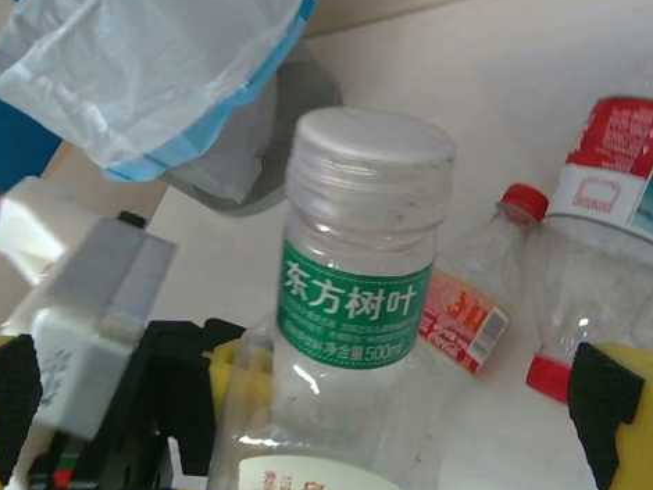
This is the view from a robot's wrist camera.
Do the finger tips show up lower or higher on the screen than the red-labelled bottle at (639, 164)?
lower
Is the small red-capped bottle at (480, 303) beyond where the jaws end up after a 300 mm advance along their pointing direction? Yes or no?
no
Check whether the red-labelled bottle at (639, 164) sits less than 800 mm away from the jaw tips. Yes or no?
yes
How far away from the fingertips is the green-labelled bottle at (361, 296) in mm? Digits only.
37
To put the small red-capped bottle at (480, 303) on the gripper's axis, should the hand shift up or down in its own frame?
down
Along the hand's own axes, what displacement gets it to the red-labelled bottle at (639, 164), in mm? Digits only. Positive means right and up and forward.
(+199, -68, +220)
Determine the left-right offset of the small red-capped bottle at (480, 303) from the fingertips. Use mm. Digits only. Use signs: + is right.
+109
